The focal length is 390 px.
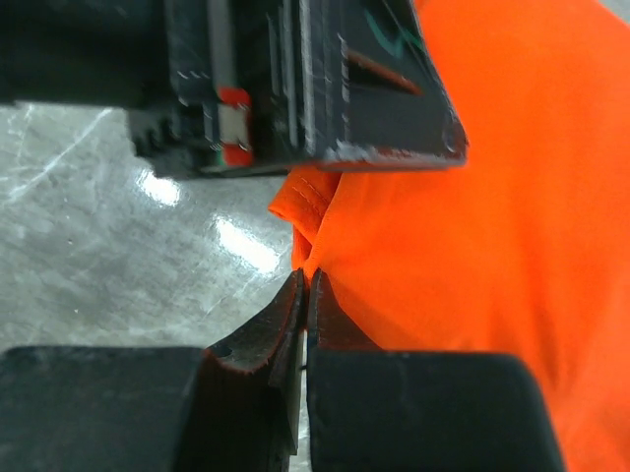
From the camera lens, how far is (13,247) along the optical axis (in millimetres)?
246

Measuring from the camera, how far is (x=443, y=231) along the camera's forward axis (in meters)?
0.187

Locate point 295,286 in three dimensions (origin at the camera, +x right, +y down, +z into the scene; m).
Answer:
(-0.009, 0.017, 0.127)

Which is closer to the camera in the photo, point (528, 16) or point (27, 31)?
point (27, 31)

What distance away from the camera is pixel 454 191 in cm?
18.8

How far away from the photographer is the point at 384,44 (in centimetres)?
10.8

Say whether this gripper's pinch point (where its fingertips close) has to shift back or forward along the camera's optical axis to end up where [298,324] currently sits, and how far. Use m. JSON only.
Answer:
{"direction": "back", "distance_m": 0.049}

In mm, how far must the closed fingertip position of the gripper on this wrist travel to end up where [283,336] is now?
64

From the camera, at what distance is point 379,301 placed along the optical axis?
0.173 m

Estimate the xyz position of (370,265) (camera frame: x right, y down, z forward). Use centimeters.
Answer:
(2.1, 1.4, 17.2)

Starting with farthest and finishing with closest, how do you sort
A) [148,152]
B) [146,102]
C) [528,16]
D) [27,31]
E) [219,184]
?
1. [219,184]
2. [528,16]
3. [148,152]
4. [146,102]
5. [27,31]

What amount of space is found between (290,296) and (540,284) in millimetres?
141

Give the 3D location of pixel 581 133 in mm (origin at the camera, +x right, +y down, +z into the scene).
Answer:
(124, -49, 184)

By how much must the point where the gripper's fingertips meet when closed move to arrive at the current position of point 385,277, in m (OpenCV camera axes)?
(0.034, 0.001, 0.026)

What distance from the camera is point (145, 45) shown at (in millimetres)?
102

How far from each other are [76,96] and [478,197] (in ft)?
0.553

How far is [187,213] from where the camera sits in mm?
232

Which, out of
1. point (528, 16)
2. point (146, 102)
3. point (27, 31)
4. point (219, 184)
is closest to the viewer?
point (27, 31)

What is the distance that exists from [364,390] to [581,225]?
0.201 m

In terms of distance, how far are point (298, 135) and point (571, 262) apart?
17.1 centimetres

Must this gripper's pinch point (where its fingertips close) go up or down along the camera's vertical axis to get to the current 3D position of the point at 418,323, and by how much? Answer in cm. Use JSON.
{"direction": "down", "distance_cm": 2.4}

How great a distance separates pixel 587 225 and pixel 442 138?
0.367ft

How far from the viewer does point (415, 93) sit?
120 mm

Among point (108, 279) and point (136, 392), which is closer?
point (136, 392)

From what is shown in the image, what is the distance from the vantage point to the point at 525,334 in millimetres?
194

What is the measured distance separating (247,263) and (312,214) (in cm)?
8.7

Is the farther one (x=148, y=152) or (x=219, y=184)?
(x=219, y=184)
